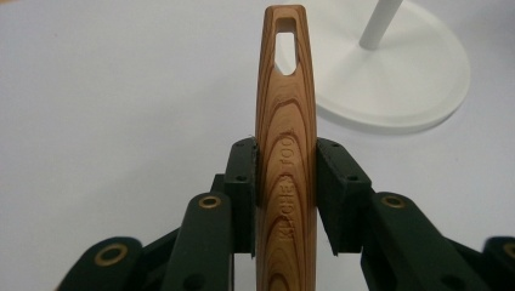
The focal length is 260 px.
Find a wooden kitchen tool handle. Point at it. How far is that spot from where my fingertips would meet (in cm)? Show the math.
Where the fingertips would meet: at (280, 163), depth ≈ 11.4 cm
Wooden kitchen tool handle: at (284, 117), depth ≈ 9.4 cm
Forward = object depth - fingertip depth = 9.4 - 11.4 = -2.0 cm
Right of the fingertips ≈ 0.0 cm
Down from the fingertips ≈ -1.8 cm
Total distance = √(forward² + right² + down²) = √((-2.0)² + 0.0² + (-1.8)²) = 2.7 cm
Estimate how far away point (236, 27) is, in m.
0.29
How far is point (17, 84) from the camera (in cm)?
23.6
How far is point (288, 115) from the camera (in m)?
0.10
